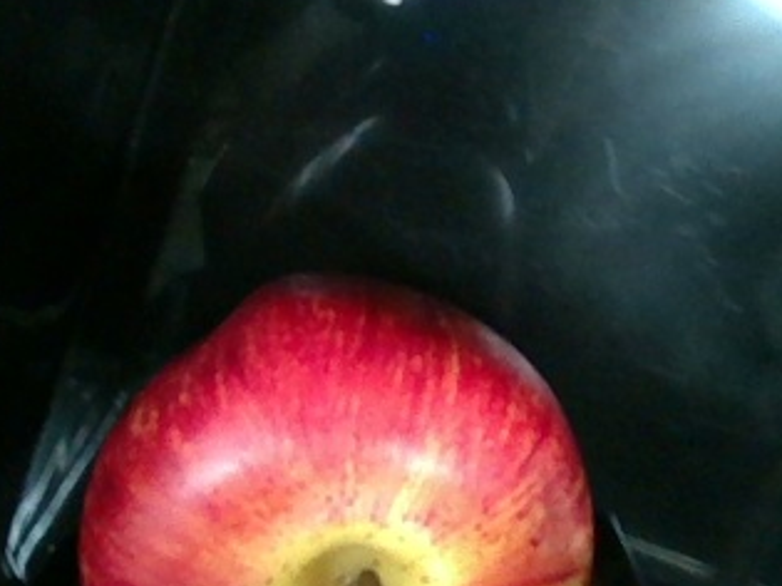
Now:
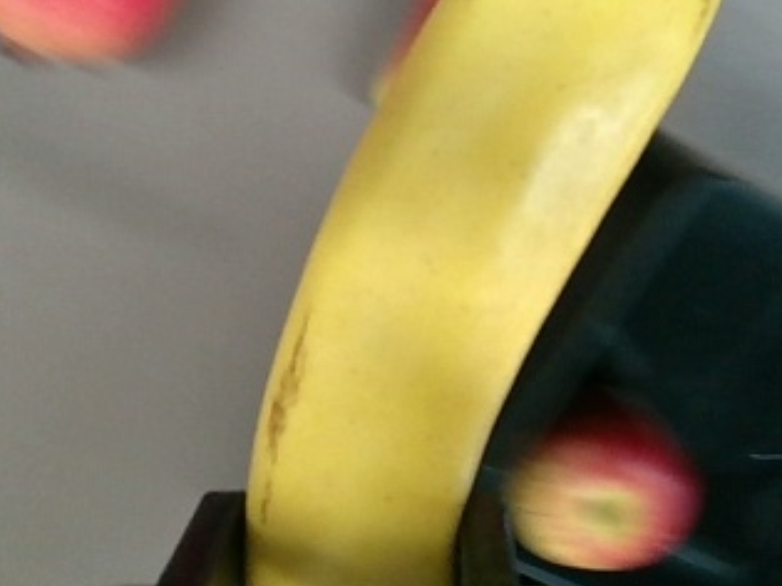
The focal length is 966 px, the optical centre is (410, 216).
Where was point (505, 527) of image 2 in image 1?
on the gripper
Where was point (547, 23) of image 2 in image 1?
out of view
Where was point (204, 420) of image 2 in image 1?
out of view
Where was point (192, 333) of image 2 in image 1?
out of view
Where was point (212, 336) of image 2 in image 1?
out of view
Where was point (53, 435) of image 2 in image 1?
out of view
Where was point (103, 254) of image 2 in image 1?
out of view
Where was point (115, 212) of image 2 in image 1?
out of view
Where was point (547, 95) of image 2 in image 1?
out of view
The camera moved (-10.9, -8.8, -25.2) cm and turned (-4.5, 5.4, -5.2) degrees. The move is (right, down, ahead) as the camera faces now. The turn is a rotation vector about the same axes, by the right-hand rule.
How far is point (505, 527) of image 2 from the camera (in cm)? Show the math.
Same point in image 1: it moves with the camera, so can't triangulate
Estimated depth ≈ 14.9 cm
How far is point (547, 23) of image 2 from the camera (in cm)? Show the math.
Same point in image 1: out of view, so can't triangulate
Estimated depth ≈ 13.0 cm
